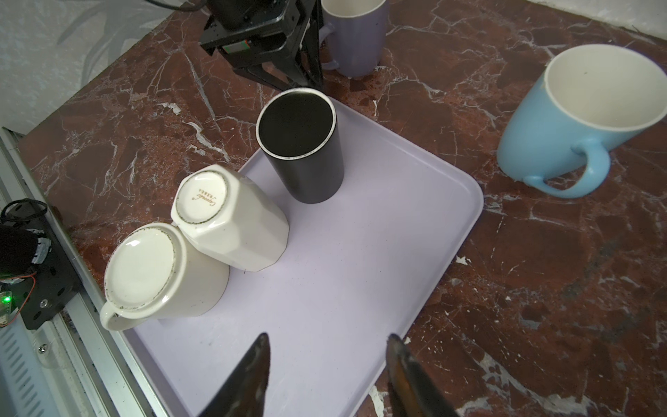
The sideways and vertical offset from the gripper's axis to the blue mug at pixel (596, 97) is 24.9 centimeters to the right and 7.8 centimeters up.
Ignoring sideways offset, the lilac tray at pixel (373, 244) is ahead of the fingertips along the tool axis by 16.4 centimeters.
The Euclidean distance from the gripper fingertips to the white mug at pixel (163, 281) is 18.1 centimeters.
To bring the tool in line with the lilac tray, nudge it right.
The axial distance from the jaws to the blue mug at pixel (596, 97) is 17.7 centimeters.
